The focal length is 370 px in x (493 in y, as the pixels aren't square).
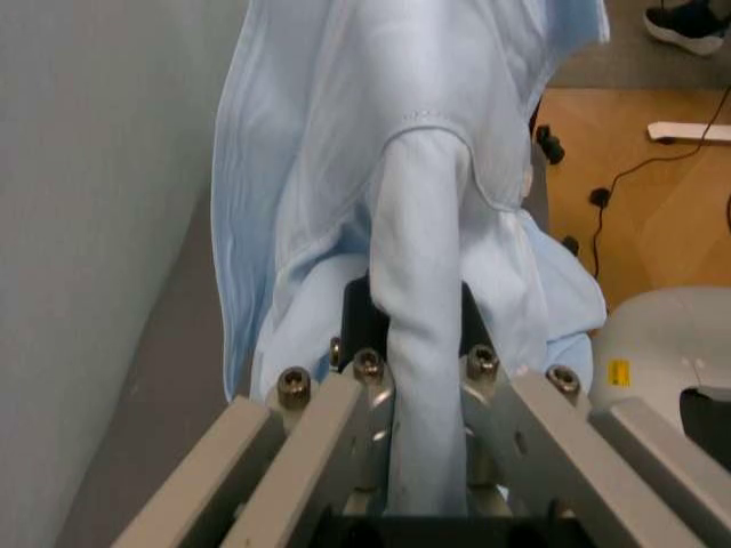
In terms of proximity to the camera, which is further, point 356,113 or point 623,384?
point 623,384

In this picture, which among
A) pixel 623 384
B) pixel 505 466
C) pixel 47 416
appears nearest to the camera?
pixel 505 466

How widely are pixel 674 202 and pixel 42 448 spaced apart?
57.17 inches

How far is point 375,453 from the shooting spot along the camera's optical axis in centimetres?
9.4

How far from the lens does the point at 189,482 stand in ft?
0.21

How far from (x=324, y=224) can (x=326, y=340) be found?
33 millimetres

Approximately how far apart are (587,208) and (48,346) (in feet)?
4.07

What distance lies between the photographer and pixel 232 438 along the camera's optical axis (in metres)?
0.07

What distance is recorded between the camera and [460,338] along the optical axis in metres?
0.11

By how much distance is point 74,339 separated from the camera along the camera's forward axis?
44.6 cm

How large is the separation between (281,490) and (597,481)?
0.05 m

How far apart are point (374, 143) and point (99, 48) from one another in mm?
552

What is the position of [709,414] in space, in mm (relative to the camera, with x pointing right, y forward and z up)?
(526, 561, -160)

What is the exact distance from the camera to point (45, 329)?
0.41m

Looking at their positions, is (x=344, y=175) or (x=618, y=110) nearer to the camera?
(x=344, y=175)

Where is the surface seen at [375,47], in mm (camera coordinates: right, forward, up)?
(3, 108, 50)

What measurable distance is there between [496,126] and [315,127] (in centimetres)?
6.4

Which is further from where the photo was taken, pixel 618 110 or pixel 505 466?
pixel 618 110

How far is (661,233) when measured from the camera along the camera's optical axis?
1.02 m

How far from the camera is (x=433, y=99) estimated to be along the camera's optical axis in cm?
10.1

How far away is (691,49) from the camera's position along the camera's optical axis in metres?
1.41

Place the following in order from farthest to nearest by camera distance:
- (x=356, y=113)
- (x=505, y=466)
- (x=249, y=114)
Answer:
(x=249, y=114) > (x=356, y=113) > (x=505, y=466)

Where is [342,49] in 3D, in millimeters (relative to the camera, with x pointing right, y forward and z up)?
(-7, 121, 55)
